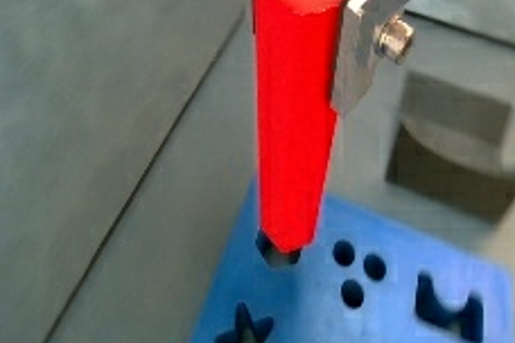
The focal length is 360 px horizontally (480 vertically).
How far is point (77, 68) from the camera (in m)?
0.350
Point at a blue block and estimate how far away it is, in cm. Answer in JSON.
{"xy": [416, 328], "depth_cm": 26.7}
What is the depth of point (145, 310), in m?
0.325
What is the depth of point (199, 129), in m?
0.430
